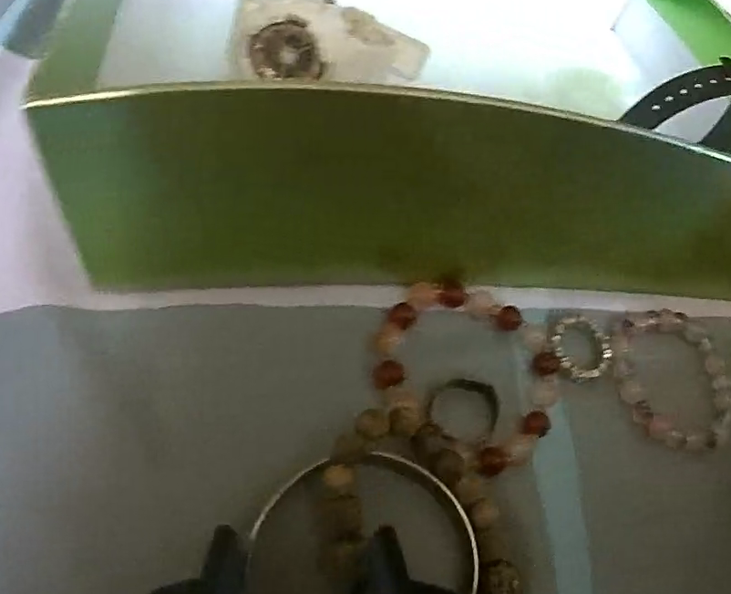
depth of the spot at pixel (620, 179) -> It's roughly 133 millimeters from the lens.
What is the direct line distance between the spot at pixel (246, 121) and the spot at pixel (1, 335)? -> I'd say 96 millimeters.
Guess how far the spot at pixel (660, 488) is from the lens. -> Estimated at 152 millimeters.
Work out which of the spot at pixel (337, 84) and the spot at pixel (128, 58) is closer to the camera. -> The spot at pixel (337, 84) is closer to the camera.
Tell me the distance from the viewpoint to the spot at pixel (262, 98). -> I'd estimate 102 millimeters.
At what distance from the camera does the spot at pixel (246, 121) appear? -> The camera is 106 millimeters from the spot at pixel (246, 121).
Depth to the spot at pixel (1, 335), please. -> Maybe 136 millimeters.
